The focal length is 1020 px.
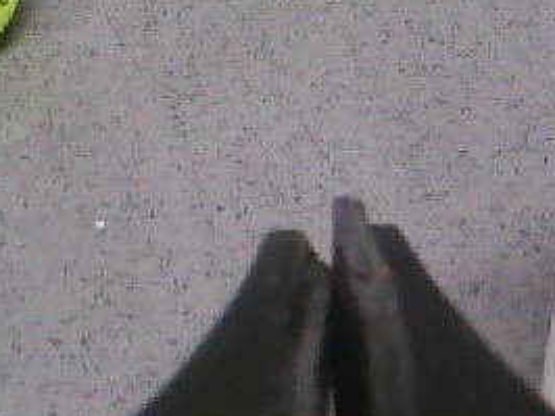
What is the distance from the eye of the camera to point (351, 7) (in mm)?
477

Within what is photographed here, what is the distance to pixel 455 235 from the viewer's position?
39.5cm

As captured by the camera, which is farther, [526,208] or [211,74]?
[211,74]

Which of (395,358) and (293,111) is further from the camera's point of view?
(293,111)

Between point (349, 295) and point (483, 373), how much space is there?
0.074 ft

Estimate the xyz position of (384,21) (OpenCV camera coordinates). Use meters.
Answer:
(0.050, -0.086, 0.469)

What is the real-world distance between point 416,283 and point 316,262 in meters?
0.016

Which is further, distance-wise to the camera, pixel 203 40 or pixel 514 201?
pixel 203 40

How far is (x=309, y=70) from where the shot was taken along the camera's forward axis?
0.457 m

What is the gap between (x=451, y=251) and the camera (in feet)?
1.283

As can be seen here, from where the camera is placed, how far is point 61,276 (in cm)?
41.0

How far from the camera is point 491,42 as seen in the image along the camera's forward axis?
452mm

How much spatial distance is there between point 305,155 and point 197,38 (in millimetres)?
91

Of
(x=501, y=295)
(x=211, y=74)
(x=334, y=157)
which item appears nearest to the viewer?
(x=501, y=295)

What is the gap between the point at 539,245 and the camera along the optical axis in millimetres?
387

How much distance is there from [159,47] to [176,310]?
5.59 inches

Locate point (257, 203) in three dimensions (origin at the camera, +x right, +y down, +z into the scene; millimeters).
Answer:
(-8, -2, 417)

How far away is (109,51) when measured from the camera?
0.481m

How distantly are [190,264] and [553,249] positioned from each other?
0.138 m

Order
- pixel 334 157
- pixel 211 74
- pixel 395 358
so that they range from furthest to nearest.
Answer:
pixel 211 74, pixel 334 157, pixel 395 358

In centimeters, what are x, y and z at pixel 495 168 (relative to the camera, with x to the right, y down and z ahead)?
(8.8, -1.6, 41.1)

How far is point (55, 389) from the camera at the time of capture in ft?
1.254

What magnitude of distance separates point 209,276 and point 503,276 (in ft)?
0.364
